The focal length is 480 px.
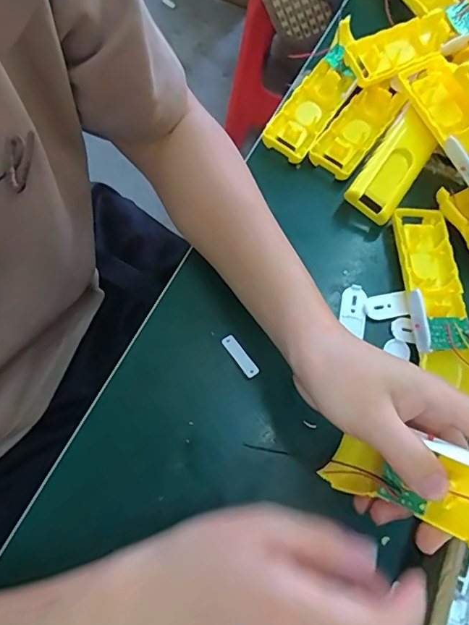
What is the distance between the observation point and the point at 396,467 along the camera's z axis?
0.23 metres

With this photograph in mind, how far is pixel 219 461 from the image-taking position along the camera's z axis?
13.58 inches

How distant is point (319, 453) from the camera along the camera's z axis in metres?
0.34

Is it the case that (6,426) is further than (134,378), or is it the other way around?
(6,426)

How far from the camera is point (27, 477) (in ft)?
1.43

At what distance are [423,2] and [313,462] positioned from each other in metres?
0.46

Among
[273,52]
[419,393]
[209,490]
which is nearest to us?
[419,393]

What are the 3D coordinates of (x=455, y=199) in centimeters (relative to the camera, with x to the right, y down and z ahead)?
(18.0, -9.2, 38.7)

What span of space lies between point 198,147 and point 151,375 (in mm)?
176

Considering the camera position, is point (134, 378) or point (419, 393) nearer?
point (419, 393)

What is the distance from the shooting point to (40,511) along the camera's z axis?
323mm

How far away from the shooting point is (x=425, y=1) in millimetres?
470

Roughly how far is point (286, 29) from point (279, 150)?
697mm

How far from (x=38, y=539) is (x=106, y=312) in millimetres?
211

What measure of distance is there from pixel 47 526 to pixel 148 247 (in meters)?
0.27

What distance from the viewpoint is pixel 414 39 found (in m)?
0.43

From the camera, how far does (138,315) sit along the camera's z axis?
1.531ft

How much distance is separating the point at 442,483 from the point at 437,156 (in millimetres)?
315

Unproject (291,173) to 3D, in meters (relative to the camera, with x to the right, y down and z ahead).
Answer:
(0.052, -0.126, 0.433)

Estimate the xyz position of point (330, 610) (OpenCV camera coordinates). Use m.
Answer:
(0.038, 0.119, 0.194)

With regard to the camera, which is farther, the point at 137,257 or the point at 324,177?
the point at 137,257

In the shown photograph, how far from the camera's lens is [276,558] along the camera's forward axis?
0.21m

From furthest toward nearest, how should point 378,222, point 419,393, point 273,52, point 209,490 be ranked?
1. point 273,52
2. point 378,222
3. point 209,490
4. point 419,393
